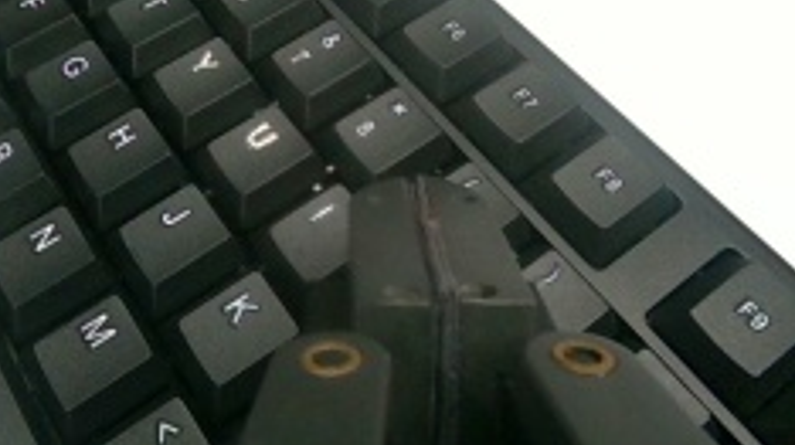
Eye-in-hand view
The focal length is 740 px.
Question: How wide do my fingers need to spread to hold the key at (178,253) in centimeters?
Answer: 1.6 centimeters

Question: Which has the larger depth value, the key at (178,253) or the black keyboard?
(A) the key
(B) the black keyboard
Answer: B

